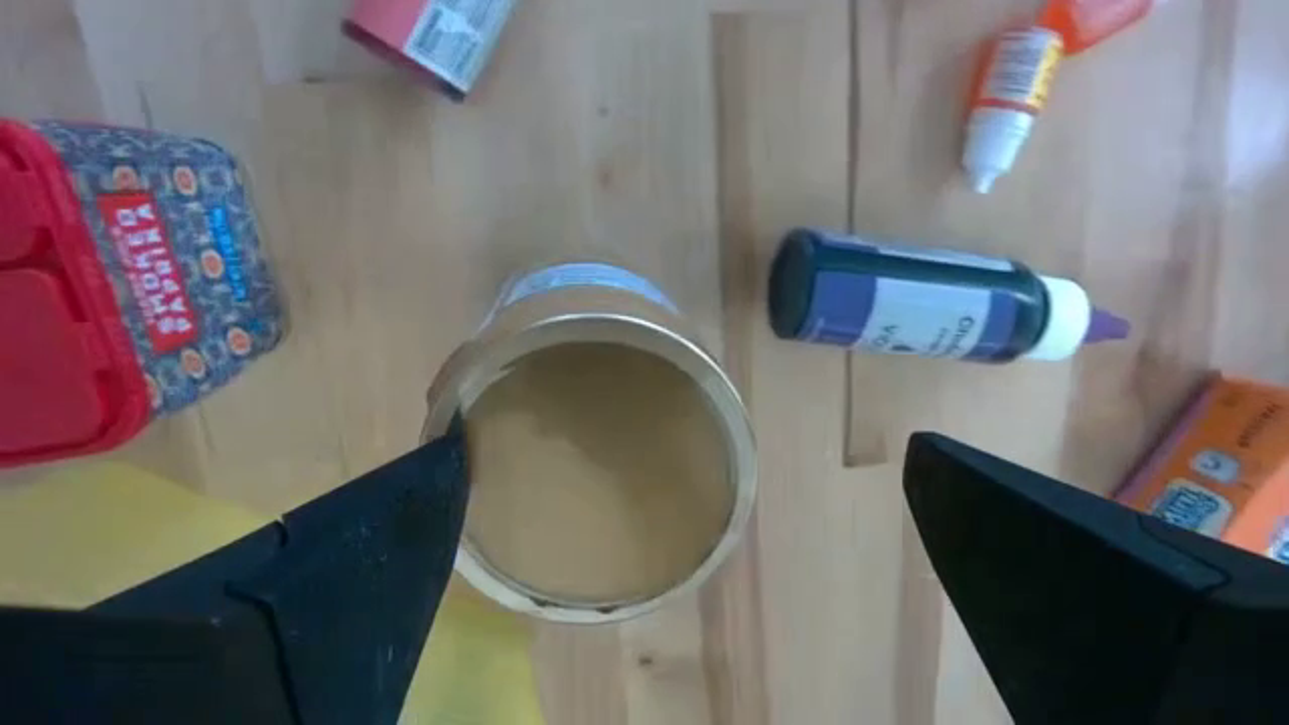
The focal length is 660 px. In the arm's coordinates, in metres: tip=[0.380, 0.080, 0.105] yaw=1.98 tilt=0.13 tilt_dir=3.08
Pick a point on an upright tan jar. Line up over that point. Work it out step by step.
Upright tan jar: pixel (599, 474)
Where the gripper would land: (701, 457)
Error right in the image ≈ -0.017 m
Error up in the image ≈ -0.002 m
Image right, in the arm's axes = (cos(yaw), sin(yaw)) = (cos(1.98), sin(1.98)) = (-0.398, 0.917)
Image up, in the arm's axes = (-sin(yaw), cos(yaw)) = (-0.917, -0.398)
Move = error right × image right + error up × image up = -0.017 × (-0.398, 0.917) + (-0.002) × (-0.917, -0.398) = (0.009, -0.015) m
Goal = tip + move = (0.380, 0.080) + (0.009, -0.015) = (0.389, 0.065) m
Distance to move = √(0.009² + (-0.015)²) = 0.017 m
Lined up before moving (within 0.02 m)? 0.017 < 0.02, so yes
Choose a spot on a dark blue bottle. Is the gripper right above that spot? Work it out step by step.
Dark blue bottle: pixel (917, 309)
Where the gripper would land: (701, 457)
Error right in the image ≈ 0.075 m
Error up in the image ≈ 0.012 m
Image right, in the arm's axes = (cos(yaw), sin(yaw)) = (cos(1.98), sin(1.98)) = (-0.398, 0.917)
Image up, in the arm's axes = (-sin(yaw), cos(yaw)) = (-0.917, -0.398)
Move = error right × image right + error up × image up = 0.075 × (-0.398, 0.917) + 0.012 × (-0.917, -0.398) = (-0.041, 0.064) m
Goal = tip + move = (0.380, 0.080) + (-0.041, 0.064) = (0.339, 0.144) m
Distance to move = √((-0.041)² + 0.064²) = 0.076 m
Lined up (within 0.02 m)? 0.076 ≥ 0.02, so no
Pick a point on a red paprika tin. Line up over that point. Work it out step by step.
Red paprika tin: pixel (111, 272)
Where the gripper would land: (701, 457)
Error right in the image ≈ -0.116 m
Error up in the image ≈ 0.029 m
Image right, in the arm's axes = (cos(yaw), sin(yaw)) = (cos(1.98), sin(1.98)) = (-0.398, 0.917)
Image up, in the arm's axes = (-sin(yaw), cos(yaw)) = (-0.917, -0.398)
Move = error right × image right + error up × image up = -0.116 × (-0.398, 0.917) + 0.029 × (-0.917, -0.398) = (0.020, -0.118) m
Goal = tip + move = (0.380, 0.080) + (0.020, -0.118) = (0.400, -0.038) m
Distance to move = √(0.020² + (-0.118)²) = 0.120 m
Lined up before moving (within 0.02 m)? 0.120 ≥ 0.02, so no
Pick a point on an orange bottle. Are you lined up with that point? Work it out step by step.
Orange bottle: pixel (1008, 83)
Where the gripper would land: (701, 457)
Error right in the image ≈ 0.106 m
Error up in the image ≈ 0.077 m
Image right, in the arm's axes = (cos(yaw), sin(yaw)) = (cos(1.98), sin(1.98)) = (-0.398, 0.917)
Image up, in the arm's axes = (-sin(yaw), cos(yaw)) = (-0.917, -0.398)
Move = error right × image right + error up × image up = 0.106 × (-0.398, 0.917) + 0.077 × (-0.917, -0.398) = (-0.113, 0.067) m
Goal = tip + move = (0.380, 0.080) + (-0.113, 0.067) = (0.267, 0.147) m
Distance to move = √((-0.113)² + 0.067²) = 0.131 m
Lined up (within 0.02 m)? 0.131 ≥ 0.02, so no
